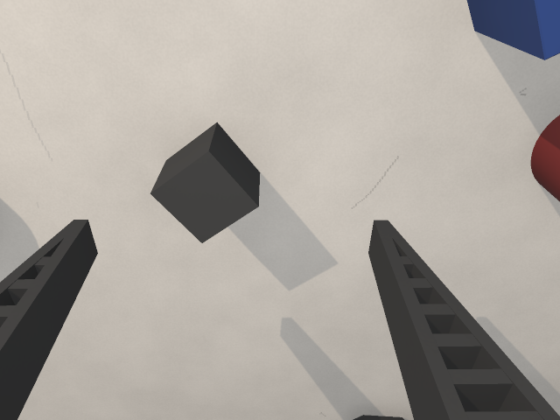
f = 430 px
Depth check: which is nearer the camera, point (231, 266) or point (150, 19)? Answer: Point (150, 19) is closer to the camera.
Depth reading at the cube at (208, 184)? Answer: About 129 mm from the camera.
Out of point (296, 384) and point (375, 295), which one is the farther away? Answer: Point (296, 384) is deeper.
